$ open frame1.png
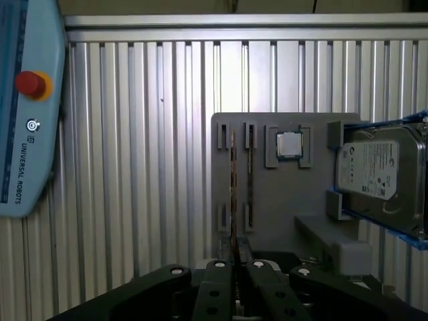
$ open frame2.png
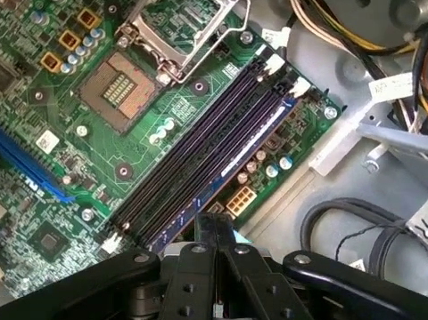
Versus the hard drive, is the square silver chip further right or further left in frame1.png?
left
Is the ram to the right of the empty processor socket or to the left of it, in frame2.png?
right
